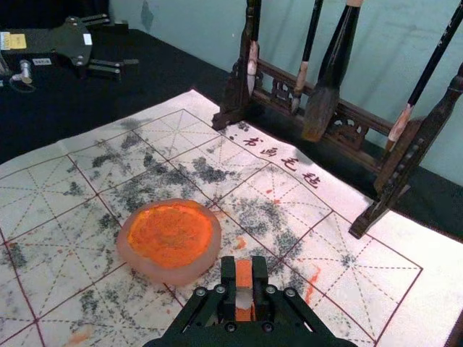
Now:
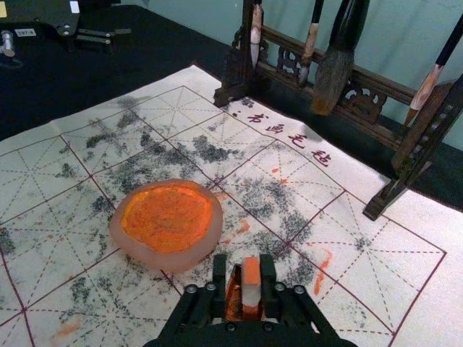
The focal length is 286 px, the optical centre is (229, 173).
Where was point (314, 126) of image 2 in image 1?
[305, 150]
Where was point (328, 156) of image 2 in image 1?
[317, 178]
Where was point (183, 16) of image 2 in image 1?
[183, 43]
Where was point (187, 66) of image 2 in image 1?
[186, 91]
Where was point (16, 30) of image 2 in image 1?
[33, 60]
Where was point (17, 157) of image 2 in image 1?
[27, 176]
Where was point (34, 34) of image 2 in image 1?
[49, 63]
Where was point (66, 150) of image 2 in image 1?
[73, 169]
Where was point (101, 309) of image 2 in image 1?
[109, 319]
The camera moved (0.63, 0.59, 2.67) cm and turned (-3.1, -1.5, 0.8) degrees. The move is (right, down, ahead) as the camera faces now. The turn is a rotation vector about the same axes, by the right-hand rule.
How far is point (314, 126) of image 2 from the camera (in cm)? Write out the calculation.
In image 1: (305, 150)
Lens distortion: small
Without the rotation = (305, 150) rotated by (3.1, 1.5, -0.8) degrees = (313, 133)
Shift in y = 133 - 126 = 7 px, too small to triangulate
Estimated depth ≈ 37.5 cm
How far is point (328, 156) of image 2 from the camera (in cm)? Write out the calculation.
In image 1: (317, 178)
Lens distortion: small
Without the rotation = (317, 178) rotated by (3.1, 1.5, -0.8) degrees = (325, 161)
Shift in y = 161 - 156 = 5 px, too small to triangulate
Estimated depth ≈ 33.6 cm
